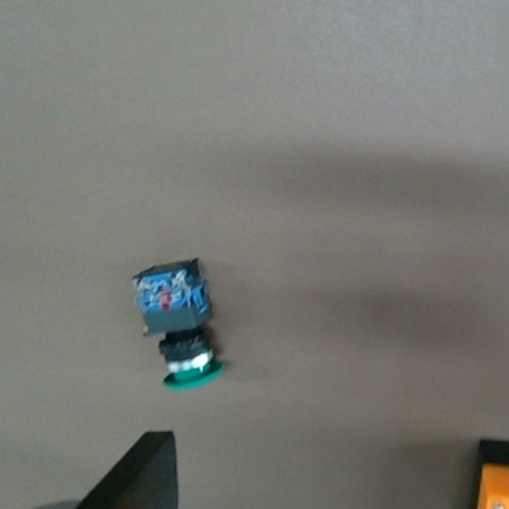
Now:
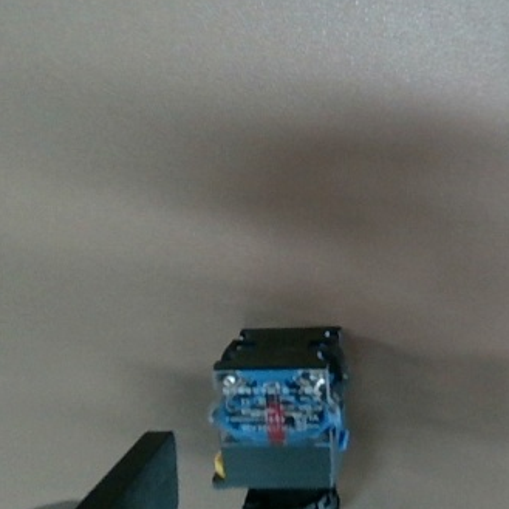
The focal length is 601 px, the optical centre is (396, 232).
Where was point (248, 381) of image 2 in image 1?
[148, 281]
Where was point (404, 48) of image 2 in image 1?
[195, 122]
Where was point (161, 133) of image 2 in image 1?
[98, 178]
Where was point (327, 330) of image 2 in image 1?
[192, 259]
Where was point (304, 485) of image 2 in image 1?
[183, 328]
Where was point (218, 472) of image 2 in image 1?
[147, 330]
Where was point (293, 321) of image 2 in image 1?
[175, 257]
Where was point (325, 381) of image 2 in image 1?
[182, 276]
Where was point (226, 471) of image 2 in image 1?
[148, 327]
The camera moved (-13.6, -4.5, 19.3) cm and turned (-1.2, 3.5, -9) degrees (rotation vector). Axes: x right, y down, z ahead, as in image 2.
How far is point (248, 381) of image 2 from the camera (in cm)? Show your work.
Same point in image 1: (148, 281)
Lens distortion: small
Corrected for the turn = (148, 281) rotated by (1.2, -3.5, 9) degrees = (100, 226)
Shift in y = 226 − 381 = -155 px
Pixels from centre = 226 − 232 = -6 px
Depth = (focal length × move down − pixels from centre × move ahead) ÷ shift = (601 × (-4.5) − (-6) × 19.3) ÷ (-155) = (-2704.5 − (-115.8)) ÷ (-155) = -2588.7 ÷ (-155) = 16.7 cm
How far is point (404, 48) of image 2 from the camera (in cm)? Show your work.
Same point in image 1: (195, 122)
Lens distortion: small
Corrected for the turn = (195, 122) rotated by (1.2, -3.5, 9) degrees = (174, 73)
Shift in x = 174 − 404 = -230 px
Pixels from centre = 174 − 396 = -222 px
Depth = (focal length × move right − pixels from centre × move ahead) ÷ shift = (601 × (-13.6) − (-222) × 19.3) ÷ (-230) = (-8173.6 − (-4284.6)) ÷ (-230) = -3889 ÷ (-230) = 16.9 cm
